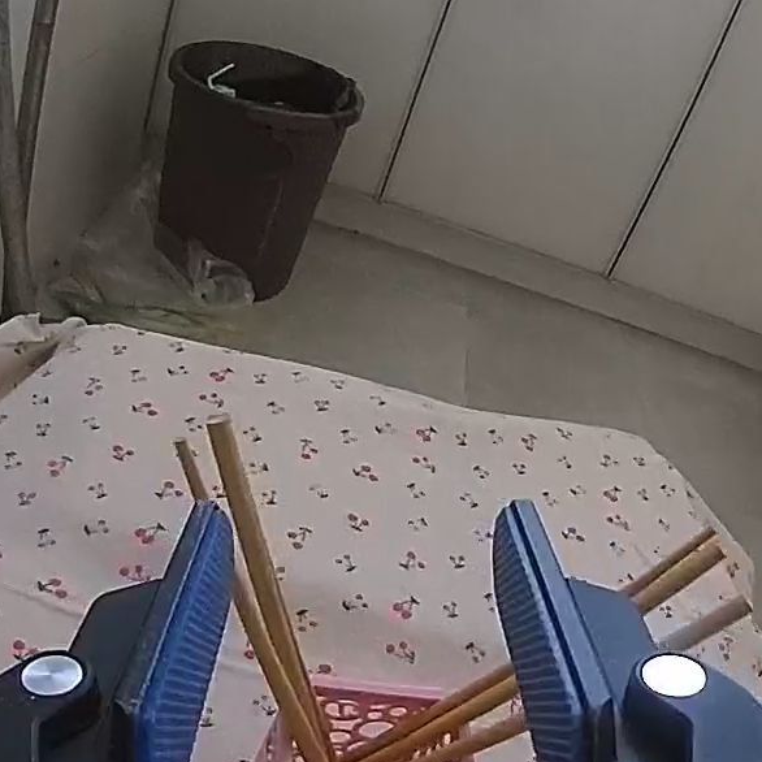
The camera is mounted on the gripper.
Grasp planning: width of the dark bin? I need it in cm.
21.5 centimetres

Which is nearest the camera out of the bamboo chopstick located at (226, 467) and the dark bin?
The bamboo chopstick

